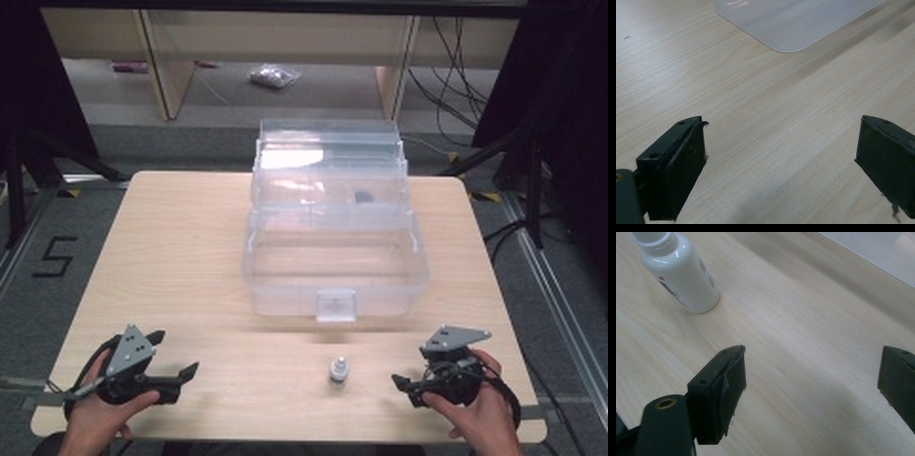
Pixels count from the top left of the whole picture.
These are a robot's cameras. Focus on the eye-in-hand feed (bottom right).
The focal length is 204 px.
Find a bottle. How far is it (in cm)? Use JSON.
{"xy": [682, 271], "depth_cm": 12.2}
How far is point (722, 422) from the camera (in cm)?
6.9
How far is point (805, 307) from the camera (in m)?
0.16
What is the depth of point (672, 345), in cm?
15.2
